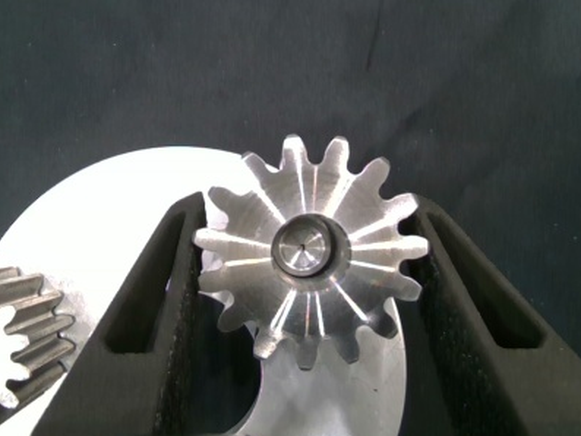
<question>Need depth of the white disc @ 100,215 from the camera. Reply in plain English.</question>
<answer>13.8 centimeters or so.</answer>
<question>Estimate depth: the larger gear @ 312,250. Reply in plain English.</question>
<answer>I'd estimate 9.8 centimeters.</answer>
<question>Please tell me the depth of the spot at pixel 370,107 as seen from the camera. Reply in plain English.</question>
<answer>The camera is 15.1 centimeters from the spot at pixel 370,107.</answer>
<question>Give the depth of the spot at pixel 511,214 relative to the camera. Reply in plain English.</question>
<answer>15.2 centimeters.</answer>
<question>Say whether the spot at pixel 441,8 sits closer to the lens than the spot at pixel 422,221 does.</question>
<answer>No</answer>
